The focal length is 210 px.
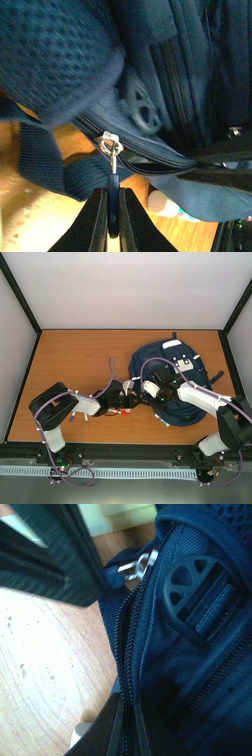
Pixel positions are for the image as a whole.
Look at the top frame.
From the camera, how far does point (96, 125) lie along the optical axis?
0.083 metres

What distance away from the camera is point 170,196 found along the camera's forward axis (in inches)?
6.39

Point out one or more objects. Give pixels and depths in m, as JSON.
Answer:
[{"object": "metal slider", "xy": [109, 142], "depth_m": 0.088}]

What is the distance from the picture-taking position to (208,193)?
0.483ft

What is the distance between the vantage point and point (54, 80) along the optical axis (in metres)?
0.069

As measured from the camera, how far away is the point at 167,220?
205 millimetres

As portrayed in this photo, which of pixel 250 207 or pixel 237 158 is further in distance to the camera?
pixel 250 207

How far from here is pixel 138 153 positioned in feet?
0.317

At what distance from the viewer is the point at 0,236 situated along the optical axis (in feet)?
0.278

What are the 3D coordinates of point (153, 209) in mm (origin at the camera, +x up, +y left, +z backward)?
(-73, -23, -179)

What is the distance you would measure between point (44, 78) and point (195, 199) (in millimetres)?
136

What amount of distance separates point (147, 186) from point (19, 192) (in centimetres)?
11.5

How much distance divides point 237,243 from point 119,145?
0.348m

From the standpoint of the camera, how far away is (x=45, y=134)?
10.4 cm

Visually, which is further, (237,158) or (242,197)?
(242,197)

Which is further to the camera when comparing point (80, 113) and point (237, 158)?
point (237, 158)

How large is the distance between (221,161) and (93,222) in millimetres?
81

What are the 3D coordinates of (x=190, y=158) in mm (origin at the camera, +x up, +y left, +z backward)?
(-19, -36, -118)
